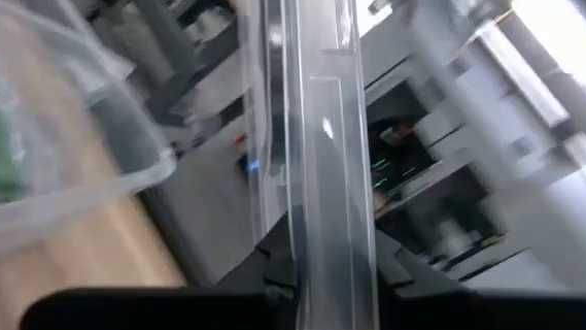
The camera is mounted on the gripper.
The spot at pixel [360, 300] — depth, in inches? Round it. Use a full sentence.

The spot at pixel [360, 300] is at a depth of 3 inches.

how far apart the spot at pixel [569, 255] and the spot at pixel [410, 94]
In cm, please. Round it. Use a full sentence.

The straight-line distance between the spot at pixel [569, 255] and the spot at pixel [410, 94] is 191 centimeters.

